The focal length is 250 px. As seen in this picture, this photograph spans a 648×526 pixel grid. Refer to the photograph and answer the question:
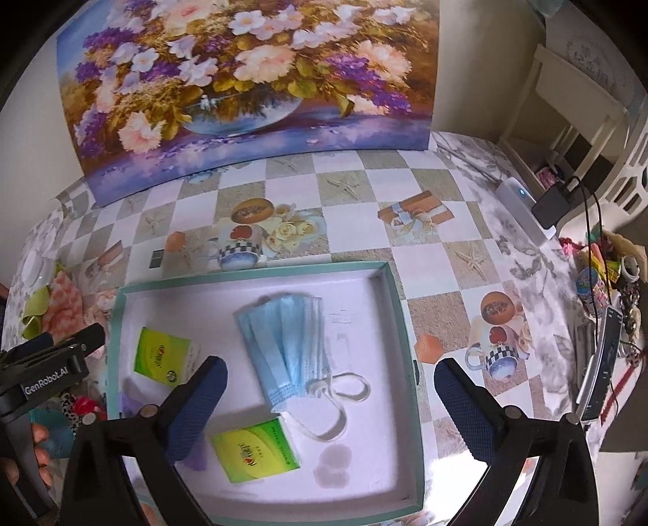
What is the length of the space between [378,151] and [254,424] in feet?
1.25

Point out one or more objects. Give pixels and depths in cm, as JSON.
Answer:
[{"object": "teal-rimmed white box", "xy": [398, 308], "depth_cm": 20.9}, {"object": "flower painting", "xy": [242, 89], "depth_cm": 23.6}]

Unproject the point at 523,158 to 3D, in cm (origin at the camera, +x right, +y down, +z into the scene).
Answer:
(45.2, -29.6, 38.7)

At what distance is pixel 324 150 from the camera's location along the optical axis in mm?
329

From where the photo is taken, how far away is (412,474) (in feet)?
0.54

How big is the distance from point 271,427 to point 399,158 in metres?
0.37

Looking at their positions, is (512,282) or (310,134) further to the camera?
(310,134)

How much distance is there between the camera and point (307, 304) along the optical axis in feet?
0.69

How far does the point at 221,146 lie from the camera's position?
0.29m

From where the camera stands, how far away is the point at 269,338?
0.644 feet

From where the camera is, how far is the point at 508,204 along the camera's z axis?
0.971ft

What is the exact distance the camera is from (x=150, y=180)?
0.979ft

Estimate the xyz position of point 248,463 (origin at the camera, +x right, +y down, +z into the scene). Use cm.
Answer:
(-6.4, 14.2, 15.3)

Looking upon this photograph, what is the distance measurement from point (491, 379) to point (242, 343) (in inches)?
10.04

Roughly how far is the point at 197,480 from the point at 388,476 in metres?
0.18

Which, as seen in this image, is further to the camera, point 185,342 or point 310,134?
point 310,134

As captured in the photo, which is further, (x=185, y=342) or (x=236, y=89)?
(x=236, y=89)

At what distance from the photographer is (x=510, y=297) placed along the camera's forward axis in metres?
0.24
